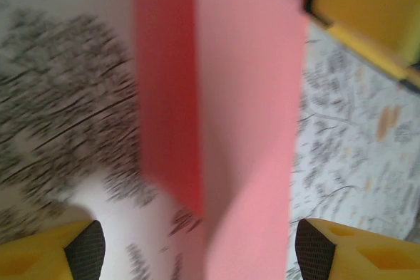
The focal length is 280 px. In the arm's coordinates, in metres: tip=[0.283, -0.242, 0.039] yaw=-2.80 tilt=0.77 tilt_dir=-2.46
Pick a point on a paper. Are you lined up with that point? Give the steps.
Paper: pixel (242, 137)
Spot straight below the gripper: (157, 207)
Gap right in the picture ≈ 0.051 m
Gap up in the picture ≈ 0.020 m
Picture right, in the arm's axes = (cos(yaw), sin(yaw)) = (cos(-2.80), sin(-2.80)) = (-0.942, -0.335)
Picture up, in the arm's axes = (-sin(yaw), cos(yaw)) = (0.335, -0.942)
Move = gap right · picture right + gap up · picture up = 0.051 · (-0.942, -0.335) + 0.020 · (0.335, -0.942) = (-0.041, -0.036) m
New position = tip + move = (0.283, -0.242) + (-0.041, -0.036) = (0.242, -0.278) m
Distance to move = √((-0.041)² + (-0.036)²) = 0.055 m
Lined up (within 0.02 m)? 0.055 ≥ 0.02, so no
